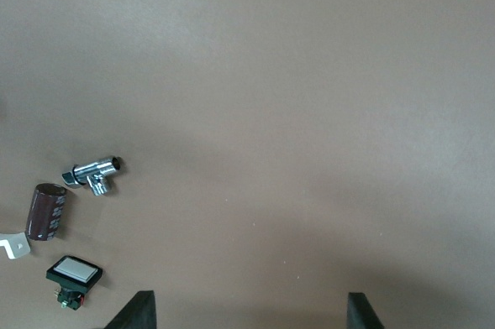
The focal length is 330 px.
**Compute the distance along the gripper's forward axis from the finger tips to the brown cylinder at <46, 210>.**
approximately 19.8cm

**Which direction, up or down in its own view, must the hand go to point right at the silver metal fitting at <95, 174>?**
up

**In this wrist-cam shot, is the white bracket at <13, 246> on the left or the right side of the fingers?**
left

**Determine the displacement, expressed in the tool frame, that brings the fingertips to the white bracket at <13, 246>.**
29.2cm to the left, then 2.5cm down, then 21.1cm forward

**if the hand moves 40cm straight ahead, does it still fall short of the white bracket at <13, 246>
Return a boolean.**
false

